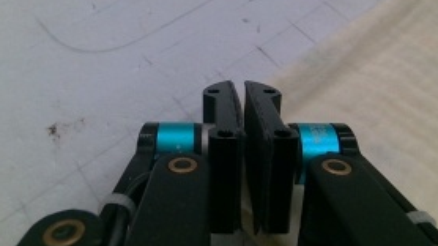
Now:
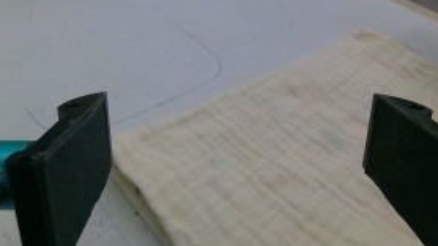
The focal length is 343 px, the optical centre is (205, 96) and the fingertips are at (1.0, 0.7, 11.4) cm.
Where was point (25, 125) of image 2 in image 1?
[38, 42]
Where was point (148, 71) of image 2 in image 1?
out of view
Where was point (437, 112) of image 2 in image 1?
out of view
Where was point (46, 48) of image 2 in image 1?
out of view
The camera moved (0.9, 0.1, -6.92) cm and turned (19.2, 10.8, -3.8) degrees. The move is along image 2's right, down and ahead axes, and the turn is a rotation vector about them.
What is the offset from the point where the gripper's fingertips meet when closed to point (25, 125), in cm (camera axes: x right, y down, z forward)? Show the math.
Same point in image 1: (38, 42)
Lens distortion: small
Corrected for the turn = (38, 42) rotated by (-19.2, -10.8, 3.8) degrees = (-50, 144)
Shift in x = -50 - 25 = -75 px
Pixels from centre = -50 - 205 = -255 px
Depth = (focal length * move right - pixels from centre * move ahead) / shift = (343 * 0.9 - (-255) * (-6.92)) / (-75) = (308.7 - 1764.6) / (-75) = -1455.9 / (-75) = 19.4 cm
Right of the camera = (x - centre x) * depth / focal length = (25 - 205) * 19.4 / 343 = -10.2 cm
Down from the camera = (y - centre y) * depth / focal length = (125 - 96) * 19.4 / 343 = 1.6 cm
From the fingertips = (right, down, depth) - fingertips = (-10.2, 1.6, 19.4) - (1.0, 0.7, 11.4) = (-11.2, 0.9, 8.0) cm
If I closed now, would that point be between the fingertips? no
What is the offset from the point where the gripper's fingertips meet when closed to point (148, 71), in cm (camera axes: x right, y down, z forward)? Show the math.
Same point in image 1: out of view, so can't triangulate
Estimated depth: about 25.1 cm
Right of the camera = (x - centre x) * depth / focal length = (148 - 205) * 25.1 / 343 = -4.2 cm
Down from the camera = (y - centre y) * depth / focal length = (71 - 96) * 25.1 / 343 = -1.8 cm
From the fingertips = (right, down, depth) - fingertips = (-4.2, -1.8, 25.1) - (1.0, 0.7, 11.4) = (-5.2, -2.5, 13.7) cm
If I closed now, would that point be between the fingertips? no
